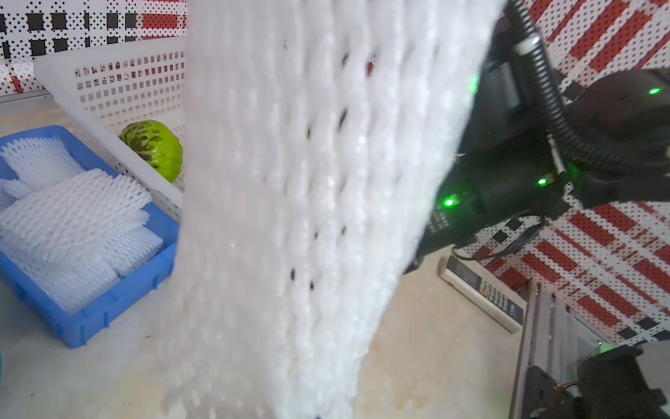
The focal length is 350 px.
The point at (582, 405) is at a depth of 41.1 cm.
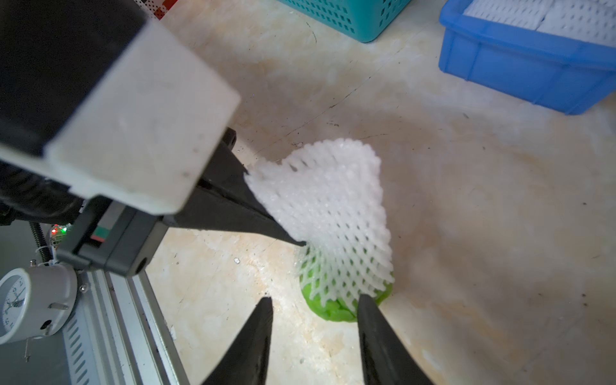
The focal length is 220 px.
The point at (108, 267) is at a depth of 9.1 cm.
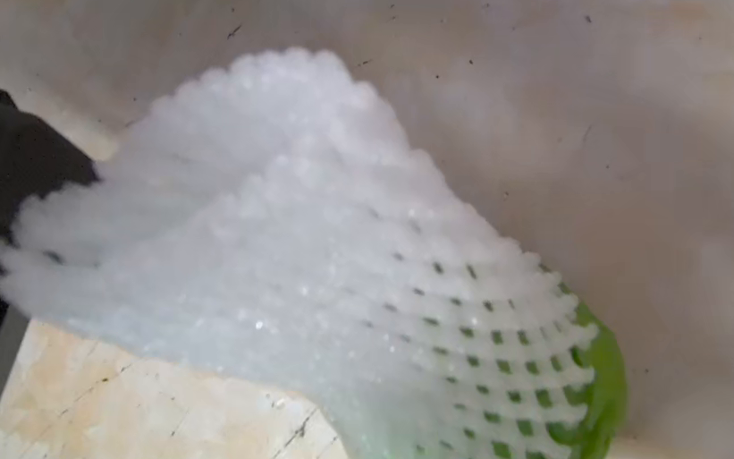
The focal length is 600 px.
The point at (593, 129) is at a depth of 19.3 cm.
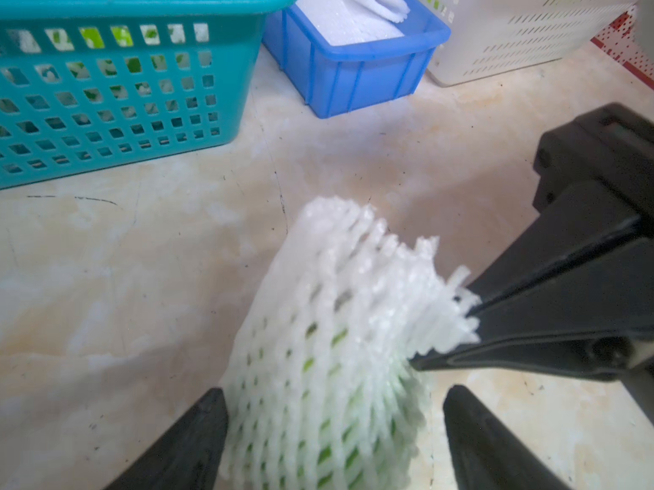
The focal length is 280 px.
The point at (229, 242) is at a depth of 18.1 cm.
